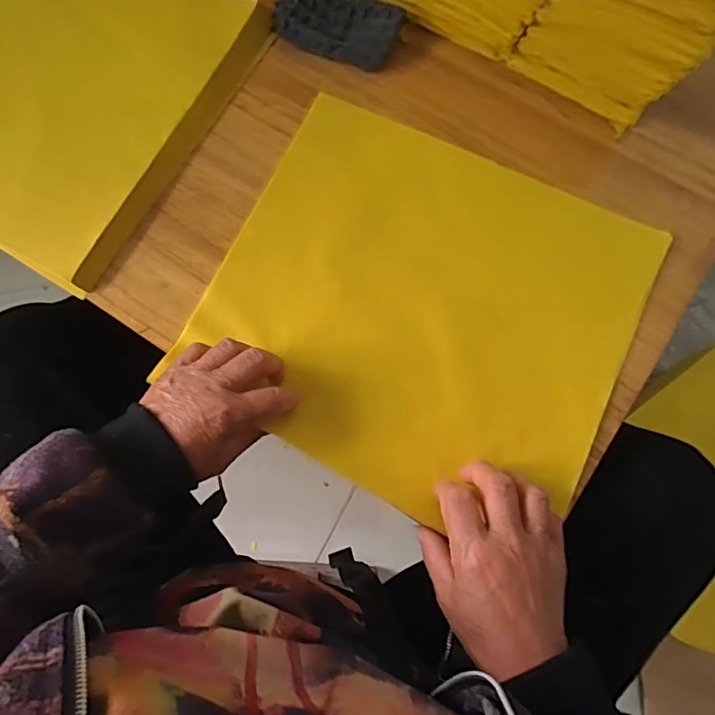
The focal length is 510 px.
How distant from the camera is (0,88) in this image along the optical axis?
41.6 cm

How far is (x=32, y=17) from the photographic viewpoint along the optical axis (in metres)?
0.44

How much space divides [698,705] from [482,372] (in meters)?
0.74

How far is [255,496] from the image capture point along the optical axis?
790 mm

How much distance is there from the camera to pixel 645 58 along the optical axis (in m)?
0.43

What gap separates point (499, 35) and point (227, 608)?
491mm

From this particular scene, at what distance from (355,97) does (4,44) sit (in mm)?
306

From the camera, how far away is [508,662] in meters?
0.30

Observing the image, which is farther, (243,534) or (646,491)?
(243,534)

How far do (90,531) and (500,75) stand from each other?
0.49 meters

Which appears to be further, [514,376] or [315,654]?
[514,376]

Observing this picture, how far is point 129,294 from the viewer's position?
1.334ft

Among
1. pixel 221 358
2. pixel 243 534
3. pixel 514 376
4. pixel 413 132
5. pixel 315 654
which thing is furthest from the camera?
pixel 243 534

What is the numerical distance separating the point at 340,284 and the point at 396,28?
0.760 feet

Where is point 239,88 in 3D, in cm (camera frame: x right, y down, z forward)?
(-10.8, -23.7, 46.5)

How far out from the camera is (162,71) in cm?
44.5

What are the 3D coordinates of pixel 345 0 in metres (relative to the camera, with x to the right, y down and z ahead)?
(-0.014, -0.306, 0.467)

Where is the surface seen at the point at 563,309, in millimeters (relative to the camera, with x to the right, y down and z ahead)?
(160, -36, 427)

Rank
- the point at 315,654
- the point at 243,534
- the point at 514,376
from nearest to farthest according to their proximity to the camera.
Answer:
the point at 315,654 → the point at 514,376 → the point at 243,534

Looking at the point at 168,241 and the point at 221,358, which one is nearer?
the point at 221,358

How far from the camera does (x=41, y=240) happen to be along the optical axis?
398mm

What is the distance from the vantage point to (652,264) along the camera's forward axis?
0.44 m

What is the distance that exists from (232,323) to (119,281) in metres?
0.10
